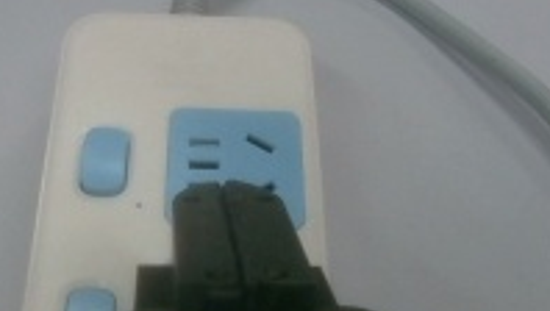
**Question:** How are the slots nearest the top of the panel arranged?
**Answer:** Two parallel horizontal slots are on the left, and a single slanted slot is on the right.

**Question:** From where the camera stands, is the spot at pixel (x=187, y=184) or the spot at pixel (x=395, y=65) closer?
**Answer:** the spot at pixel (x=187, y=184)

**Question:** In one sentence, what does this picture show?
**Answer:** A dark gripper is in front of a white power strip with a blue socket and blue switches, lying on a pale grey surface.

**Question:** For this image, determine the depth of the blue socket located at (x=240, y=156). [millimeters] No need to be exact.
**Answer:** 156 millimetres

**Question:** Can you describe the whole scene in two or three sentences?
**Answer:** A white power strip with a blue socket panel and two visible blue switches down its left side lies on a plain, pale grey surface. Dark gripper fingers reach up from the bottom and cover the lower part of the panel. A grey cable curves across the upper right corner.

